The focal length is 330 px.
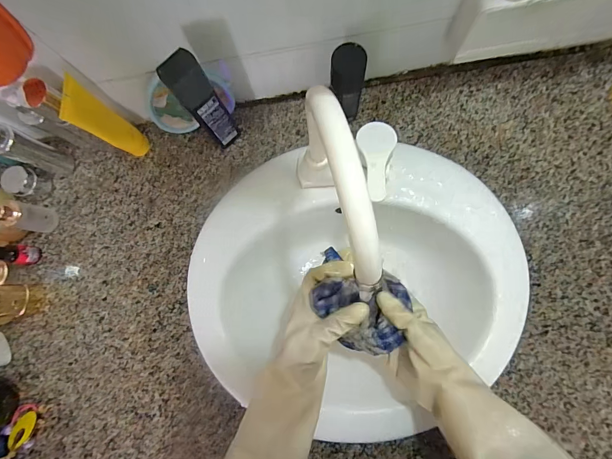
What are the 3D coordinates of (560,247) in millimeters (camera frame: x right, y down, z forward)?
(370, 26, 499)

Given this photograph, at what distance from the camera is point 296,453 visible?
0.35 m

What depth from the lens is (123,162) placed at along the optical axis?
1.862 ft

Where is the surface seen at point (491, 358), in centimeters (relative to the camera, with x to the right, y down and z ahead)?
(26.4, 18.4, 48.5)

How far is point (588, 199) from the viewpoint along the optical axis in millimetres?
507

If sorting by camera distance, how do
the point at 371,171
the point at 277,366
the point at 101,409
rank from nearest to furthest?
the point at 277,366 → the point at 371,171 → the point at 101,409

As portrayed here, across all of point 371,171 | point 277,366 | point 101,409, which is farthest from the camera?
point 101,409

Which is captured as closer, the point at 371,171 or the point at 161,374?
the point at 371,171

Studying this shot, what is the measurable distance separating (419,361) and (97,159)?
23.51 inches

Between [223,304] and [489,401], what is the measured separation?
37.5 cm

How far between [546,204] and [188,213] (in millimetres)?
557

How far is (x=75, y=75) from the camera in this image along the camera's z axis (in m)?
0.44

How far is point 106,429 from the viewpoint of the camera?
0.51 meters

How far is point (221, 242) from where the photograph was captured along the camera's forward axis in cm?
53.5

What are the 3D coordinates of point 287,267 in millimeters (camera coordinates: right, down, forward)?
(-34, 68, 603)

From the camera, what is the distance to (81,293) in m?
0.54

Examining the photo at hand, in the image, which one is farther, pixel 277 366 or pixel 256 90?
pixel 256 90

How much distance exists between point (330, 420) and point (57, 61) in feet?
2.01

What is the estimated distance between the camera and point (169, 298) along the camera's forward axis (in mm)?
529

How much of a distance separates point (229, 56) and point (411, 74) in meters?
0.29

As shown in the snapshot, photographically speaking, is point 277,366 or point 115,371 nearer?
point 277,366

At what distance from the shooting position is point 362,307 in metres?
0.38

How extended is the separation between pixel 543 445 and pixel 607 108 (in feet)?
1.62
